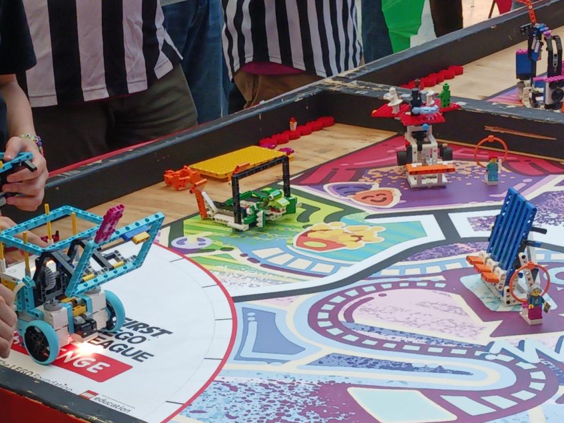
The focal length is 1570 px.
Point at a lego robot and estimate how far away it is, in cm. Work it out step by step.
Pixel: (72, 278)
Edges: (20, 337), (157, 212)
Span in the image = √((157 − 20)² + (337 − 212)²) = 185 px
True span ≈ 22.8 cm
Distance from the camera = focal length × true span ÷ span in the image = 1570 × 22.8 ÷ 185 = 193.5 cm
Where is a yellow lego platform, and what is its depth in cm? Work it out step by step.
Pixel: (234, 161)
Edges: (191, 167), (282, 152)
Span in the image = √((282 − 191)² + (167 − 152)²) = 92 px
True span ≈ 14.2 cm
Distance from the camera = focal length × true span ÷ span in the image = 1570 × 14.2 ÷ 92 = 242.3 cm
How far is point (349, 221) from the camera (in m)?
2.272
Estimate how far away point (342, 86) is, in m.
2.651
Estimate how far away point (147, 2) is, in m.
2.767
